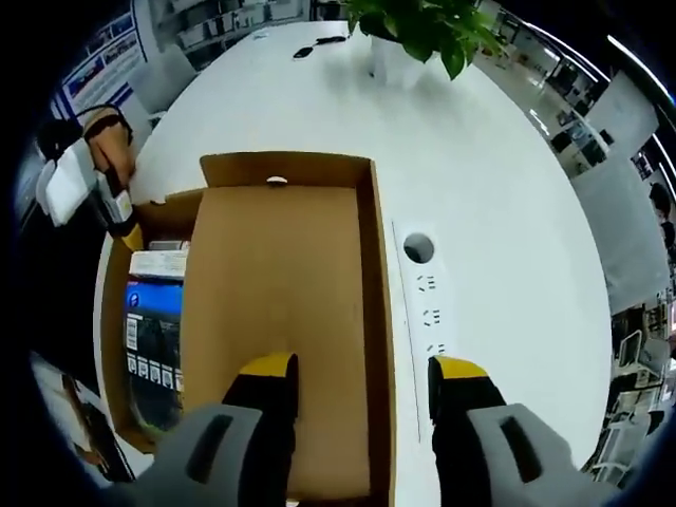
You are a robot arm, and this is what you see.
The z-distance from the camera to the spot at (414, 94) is 40.4cm.
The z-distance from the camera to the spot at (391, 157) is 31.7cm.
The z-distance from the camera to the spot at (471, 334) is 23.6cm.
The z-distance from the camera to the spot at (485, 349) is 23.0cm.
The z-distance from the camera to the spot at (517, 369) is 22.0cm.
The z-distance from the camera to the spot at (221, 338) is 14.1cm.
